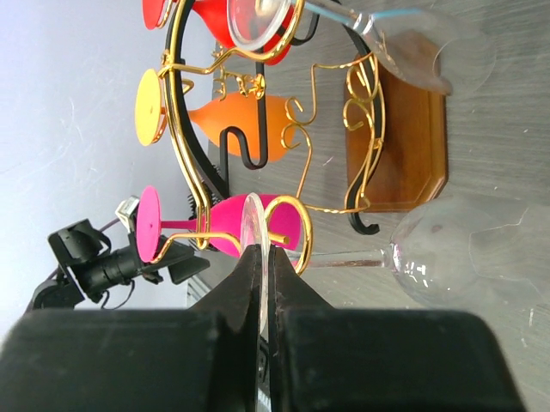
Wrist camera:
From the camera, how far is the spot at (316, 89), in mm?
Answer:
Approx. 535mm.
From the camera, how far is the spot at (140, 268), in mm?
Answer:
Approx. 534mm.
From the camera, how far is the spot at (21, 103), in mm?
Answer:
Approx. 671mm.
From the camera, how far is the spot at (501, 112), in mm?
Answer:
Approx. 327mm.
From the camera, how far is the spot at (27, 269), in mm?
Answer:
Approx. 749mm.
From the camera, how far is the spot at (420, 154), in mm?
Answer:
Approx. 387mm.
